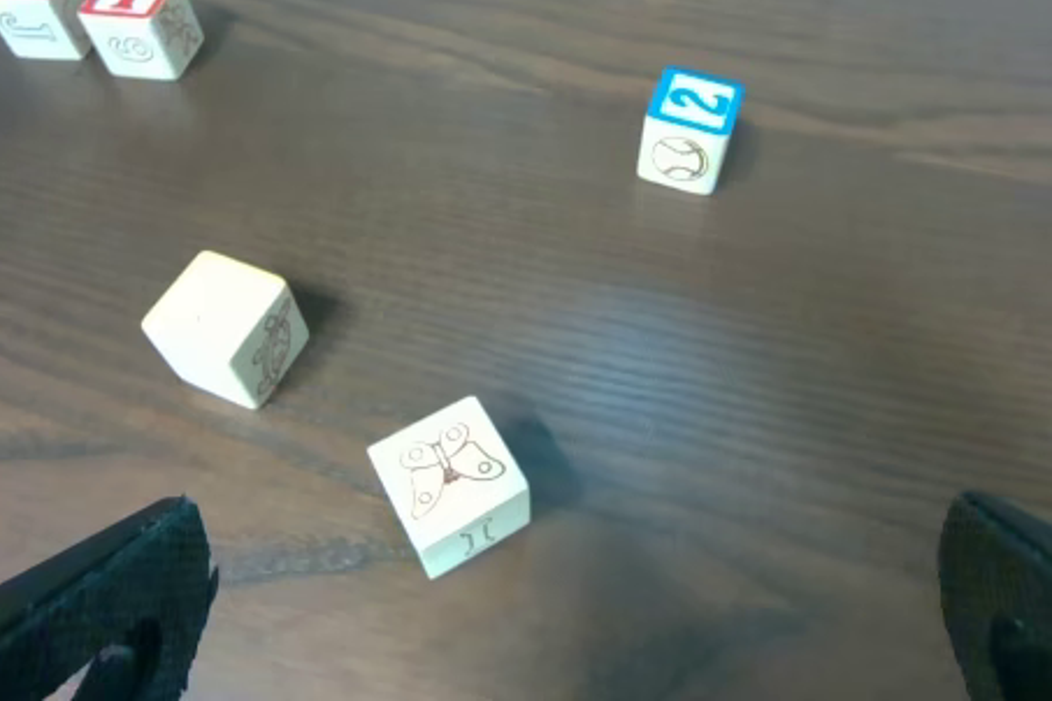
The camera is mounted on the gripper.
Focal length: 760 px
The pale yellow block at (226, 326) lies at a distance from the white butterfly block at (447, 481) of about 3 inches.
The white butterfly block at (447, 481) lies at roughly 7 inches from the camera.
